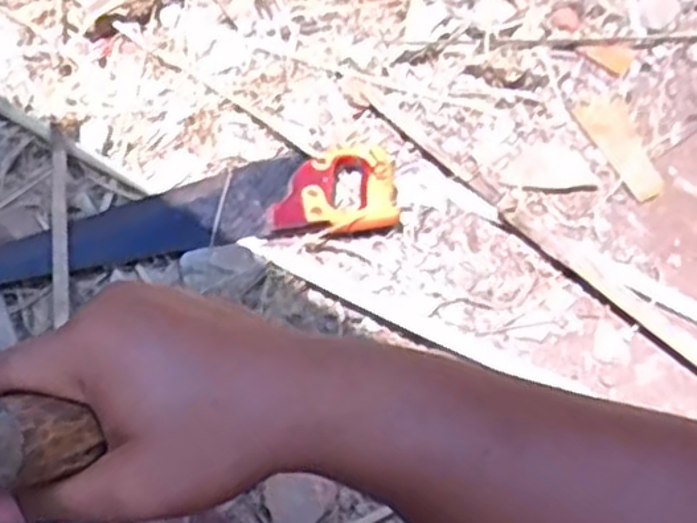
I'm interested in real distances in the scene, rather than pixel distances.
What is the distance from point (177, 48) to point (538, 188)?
494 mm

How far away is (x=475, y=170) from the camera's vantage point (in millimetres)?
1042

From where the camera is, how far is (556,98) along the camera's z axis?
113.4 cm

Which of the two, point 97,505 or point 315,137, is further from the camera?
point 315,137

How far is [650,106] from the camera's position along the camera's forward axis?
1155mm

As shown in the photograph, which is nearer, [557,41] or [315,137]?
[315,137]

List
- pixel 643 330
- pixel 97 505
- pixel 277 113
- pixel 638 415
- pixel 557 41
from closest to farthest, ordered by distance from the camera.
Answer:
pixel 97 505 → pixel 638 415 → pixel 643 330 → pixel 277 113 → pixel 557 41

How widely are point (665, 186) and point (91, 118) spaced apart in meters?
0.713

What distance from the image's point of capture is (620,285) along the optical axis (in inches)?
37.96

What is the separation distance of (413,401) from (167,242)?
0.647 m

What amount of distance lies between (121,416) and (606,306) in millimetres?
756

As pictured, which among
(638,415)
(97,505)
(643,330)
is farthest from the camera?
(643,330)

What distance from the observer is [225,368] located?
1.048 ft

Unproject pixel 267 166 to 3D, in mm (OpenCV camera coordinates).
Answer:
(-94, -111, 1001)

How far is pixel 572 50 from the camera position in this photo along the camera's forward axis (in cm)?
117.0

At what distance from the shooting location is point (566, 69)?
113.8cm

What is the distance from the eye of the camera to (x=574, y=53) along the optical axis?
1165 millimetres

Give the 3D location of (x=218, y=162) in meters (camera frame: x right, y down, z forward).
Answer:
(-0.152, -0.116, 1.007)

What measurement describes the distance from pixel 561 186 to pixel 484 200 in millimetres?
116

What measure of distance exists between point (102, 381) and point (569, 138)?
897mm

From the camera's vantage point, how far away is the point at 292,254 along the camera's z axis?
923 millimetres

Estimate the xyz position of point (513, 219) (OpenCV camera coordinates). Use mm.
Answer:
(194, -50, 1008)

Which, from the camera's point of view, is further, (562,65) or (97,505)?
(562,65)
